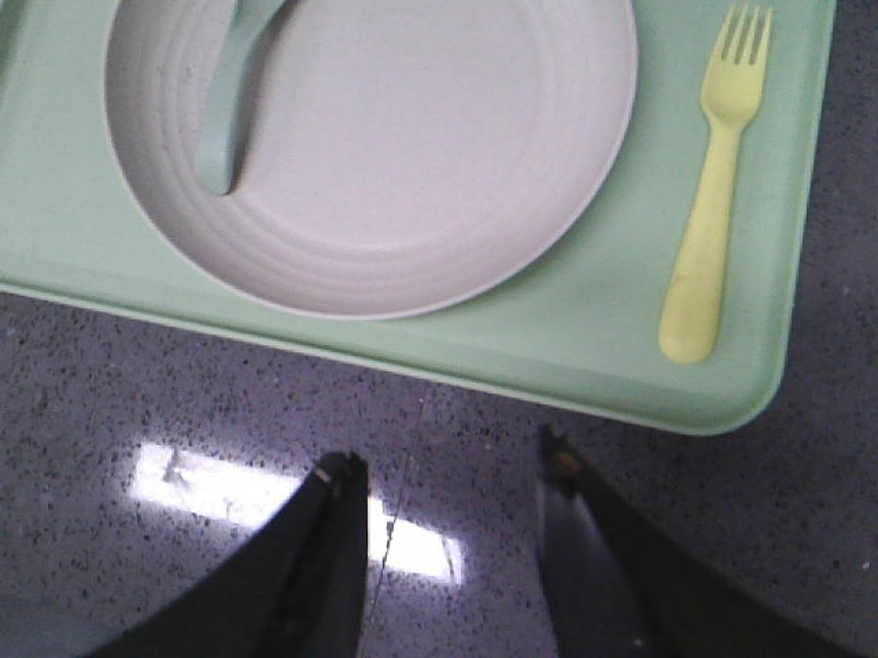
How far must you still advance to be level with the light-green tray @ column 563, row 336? Approx. 16.9cm.
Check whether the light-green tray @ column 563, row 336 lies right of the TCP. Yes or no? Yes
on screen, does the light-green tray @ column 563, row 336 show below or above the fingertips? In the frame, the light-green tray @ column 563, row 336 is above the fingertips.
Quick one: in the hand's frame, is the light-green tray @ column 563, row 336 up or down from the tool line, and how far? Shift 4.0cm down.
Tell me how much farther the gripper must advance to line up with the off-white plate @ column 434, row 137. Estimated 21.7cm.
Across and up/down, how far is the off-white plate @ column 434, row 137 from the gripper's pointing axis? Move 0.5cm left and 3.8cm up.
